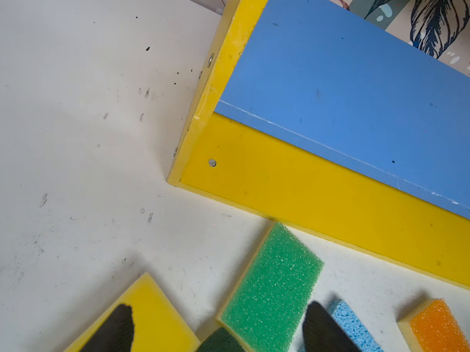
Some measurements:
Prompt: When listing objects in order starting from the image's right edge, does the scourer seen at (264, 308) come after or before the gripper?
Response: before

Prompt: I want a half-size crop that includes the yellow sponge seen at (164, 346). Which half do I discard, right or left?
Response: right

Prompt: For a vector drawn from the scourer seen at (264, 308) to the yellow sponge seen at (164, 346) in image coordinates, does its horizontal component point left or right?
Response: left

